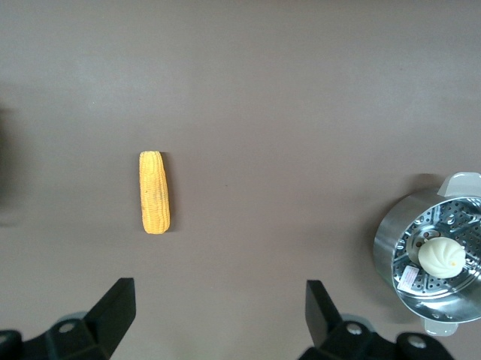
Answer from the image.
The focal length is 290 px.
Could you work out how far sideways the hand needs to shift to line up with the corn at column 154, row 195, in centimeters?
left: 14.4
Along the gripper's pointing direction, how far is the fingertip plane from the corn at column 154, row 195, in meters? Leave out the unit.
0.363
